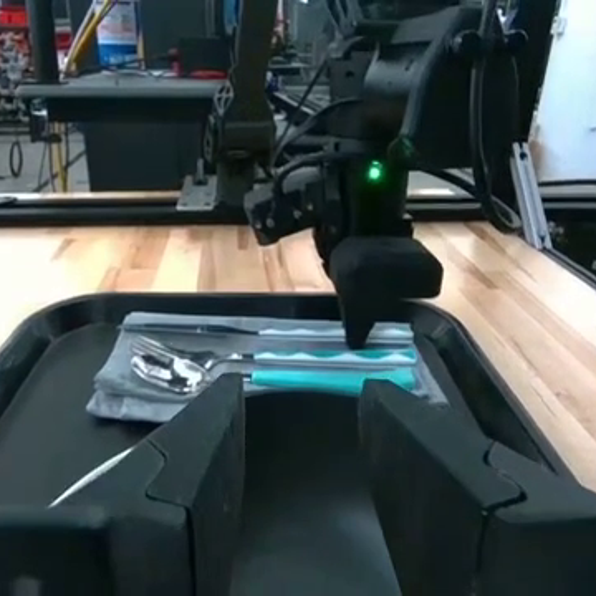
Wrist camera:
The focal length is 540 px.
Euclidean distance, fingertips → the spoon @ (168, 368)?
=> The spoon @ (168, 368) lies roughly 28.3 cm from the fingertips.
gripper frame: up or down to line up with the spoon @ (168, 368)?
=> In gripper coordinates, the vertical direction toward the spoon @ (168, 368) is down.
